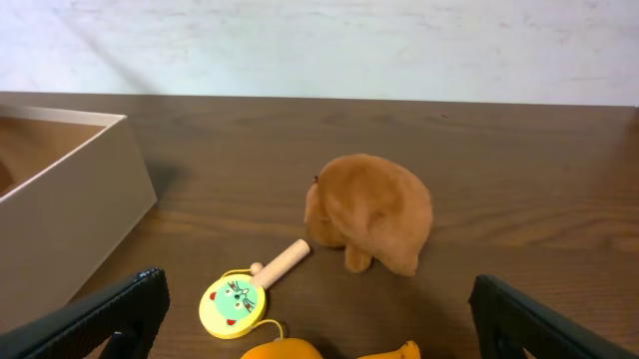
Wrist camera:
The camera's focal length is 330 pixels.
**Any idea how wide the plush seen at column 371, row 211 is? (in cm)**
Around 10.5 cm across.

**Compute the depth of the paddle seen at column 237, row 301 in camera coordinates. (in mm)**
242 mm, roughly.

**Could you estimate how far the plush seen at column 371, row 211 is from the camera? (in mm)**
It's roughly 245 mm from the lens.

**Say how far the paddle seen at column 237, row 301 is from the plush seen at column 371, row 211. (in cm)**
It's about 12.2 cm.

